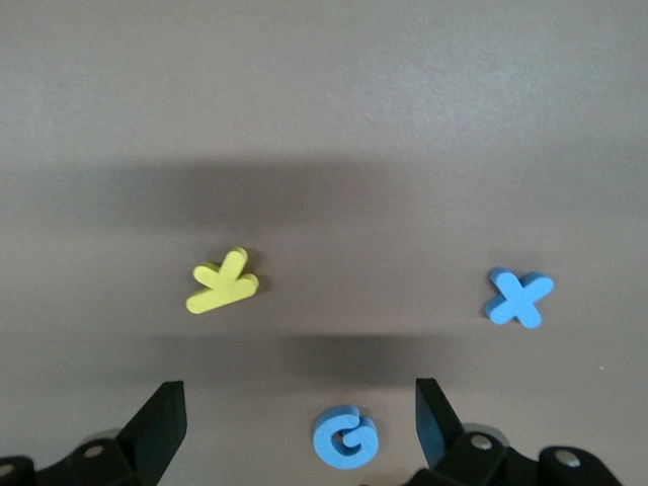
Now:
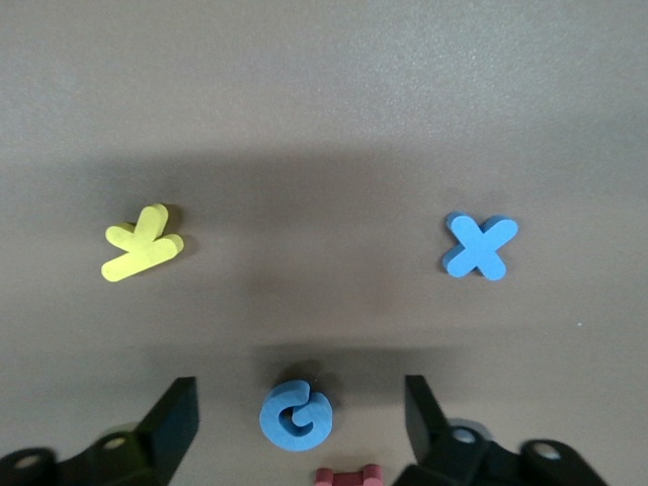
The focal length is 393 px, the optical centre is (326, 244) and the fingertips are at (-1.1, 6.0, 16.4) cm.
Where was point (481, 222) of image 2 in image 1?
[521, 276]
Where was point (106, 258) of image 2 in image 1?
[192, 293]
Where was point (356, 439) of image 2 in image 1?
[397, 460]
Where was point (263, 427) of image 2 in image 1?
[316, 447]
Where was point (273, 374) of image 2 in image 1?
[328, 398]
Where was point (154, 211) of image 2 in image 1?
[238, 255]
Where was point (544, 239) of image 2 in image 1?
[574, 294]
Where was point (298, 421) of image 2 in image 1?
[348, 442]
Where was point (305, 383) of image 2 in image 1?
[355, 408]
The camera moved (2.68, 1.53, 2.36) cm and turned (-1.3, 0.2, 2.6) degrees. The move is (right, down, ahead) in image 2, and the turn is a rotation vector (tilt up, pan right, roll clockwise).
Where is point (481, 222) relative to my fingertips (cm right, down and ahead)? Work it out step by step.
Same point in image 1: (521, 276)
Lens distortion: small
Without the rotation = (521, 276) rotated by (1.3, -0.2, -2.6) degrees = (520, 258)
Parallax in x = 520 - 481 = 39 px
Pixels from centre = 520 - 326 = 194 px
Depth = (focal length * move right - pixels from centre * move ahead) / parallax = (393 * 2.68 - 194 * 2.36) / 39 = (1053.24 - 457.84) / 39 = 595.4 / 39 = 15.3 cm
Right of the camera = (x - centre x) * depth / focal length = (481 - 326) * 15.3 / 393 = 6.0 cm
Down from the camera = (y - centre y) * depth / focal length = (222 - 244) * 15.3 / 393 = -0.9 cm
Offset = (right, down, depth) - fingertips = (6.0, -0.9, 15.3) - (-1.1, 6.0, 16.4) = (7.1, -6.9, -1.1) cm
Between the fingers? no
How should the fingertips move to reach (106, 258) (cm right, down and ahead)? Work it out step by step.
Same point in image 1: (192, 293)
Lens distortion: small
Without the rotation = (192, 293) rotated by (1.3, -0.2, -2.6) degrees = (193, 290)
Parallax in x = 193 - 106 = 87 px
Pixels from centre = 193 - 326 = -133 px
Depth = (focal length * move right - pixels from centre * move ahead) / parallax = (393 * 2.68 - (-133) * 2.36) / 87 = (1053.24 - (-313.88)) / 87 = 1367.12 / 87 = 15.7 cm
Right of the camera = (x - centre x) * depth / focal length = (106 - 326) * 15.7 / 393 = -8.8 cm
Down from the camera = (y - centre y) * depth / focal length = (258 - 244) * 15.7 / 393 = 0.6 cm
Offset = (right, down, depth) - fingertips = (-8.8, 0.6, 15.7) - (-1.1, 6.0, 16.4) = (-7.7, -5.4, -0.7) cm
Between the fingers? no
